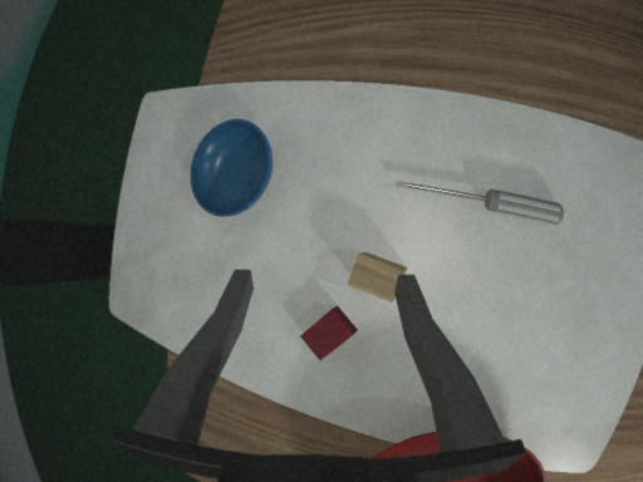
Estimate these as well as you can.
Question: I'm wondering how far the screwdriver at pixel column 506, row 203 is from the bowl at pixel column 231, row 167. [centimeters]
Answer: 27 cm

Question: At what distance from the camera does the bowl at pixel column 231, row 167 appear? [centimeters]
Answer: 33 cm

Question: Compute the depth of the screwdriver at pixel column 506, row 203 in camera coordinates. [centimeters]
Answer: 22 cm

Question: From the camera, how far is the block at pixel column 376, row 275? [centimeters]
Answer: 25 cm

